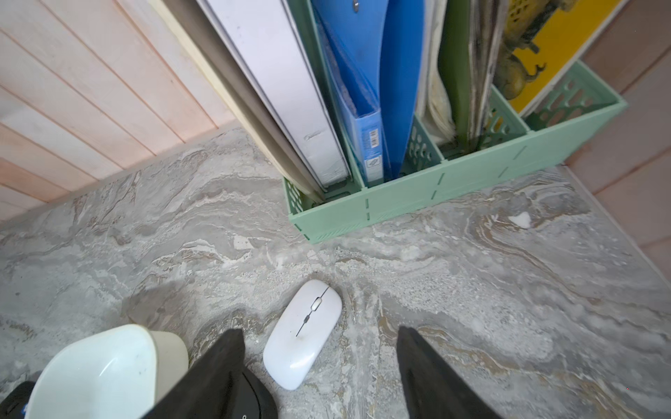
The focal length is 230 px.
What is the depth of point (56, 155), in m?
0.425
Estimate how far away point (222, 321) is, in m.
0.314
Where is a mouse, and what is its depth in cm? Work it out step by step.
Pixel: (306, 323)
Endpoints: (278, 320), (323, 346)
Apparent size = sqrt((323 - 278)**2 + (346 - 320)**2) = 52 px
True size ~ 5.9 cm
Depth = focal length * true size / apparent size = 230 * 5.9 / 52 = 26.1 cm
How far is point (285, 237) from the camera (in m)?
0.339
